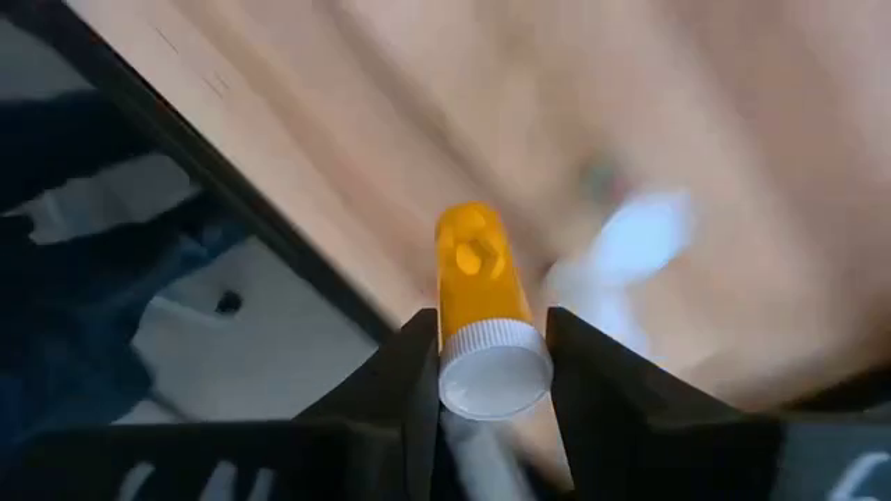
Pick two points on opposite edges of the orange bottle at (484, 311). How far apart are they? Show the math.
Real span ~ 2.1 cm
Opposite edges: (438, 313), (530, 310)
Span in the image = sqrt((530 - 438)**2 + (313 - 310)**2) = 92 px
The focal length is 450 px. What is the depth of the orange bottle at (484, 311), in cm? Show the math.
Depth = focal length * real span / span in the image = 450 * 2.1 / 92 = 10.3 cm
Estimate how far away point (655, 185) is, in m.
0.211
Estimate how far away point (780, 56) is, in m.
0.182
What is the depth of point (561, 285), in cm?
24.0
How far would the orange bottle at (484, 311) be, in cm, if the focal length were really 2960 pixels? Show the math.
Depth = focal length * real span / span in the image = 2960 * 2.1 / 92 = 67.6 cm
